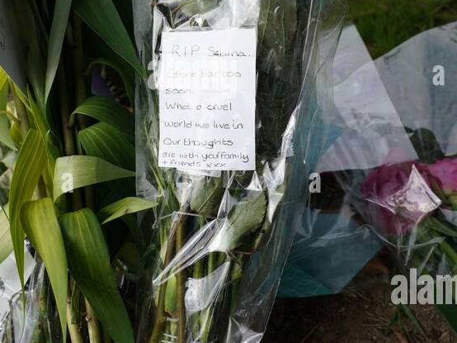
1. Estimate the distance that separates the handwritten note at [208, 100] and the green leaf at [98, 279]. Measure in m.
0.141 metres
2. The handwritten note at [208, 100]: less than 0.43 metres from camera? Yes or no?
no
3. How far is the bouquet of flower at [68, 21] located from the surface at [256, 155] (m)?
0.160 metres
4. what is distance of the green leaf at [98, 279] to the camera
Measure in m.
0.701 metres
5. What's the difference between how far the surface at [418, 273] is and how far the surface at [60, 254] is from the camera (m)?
0.124 metres
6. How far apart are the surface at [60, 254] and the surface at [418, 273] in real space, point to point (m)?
0.283 metres
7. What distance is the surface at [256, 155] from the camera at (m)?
0.672 metres
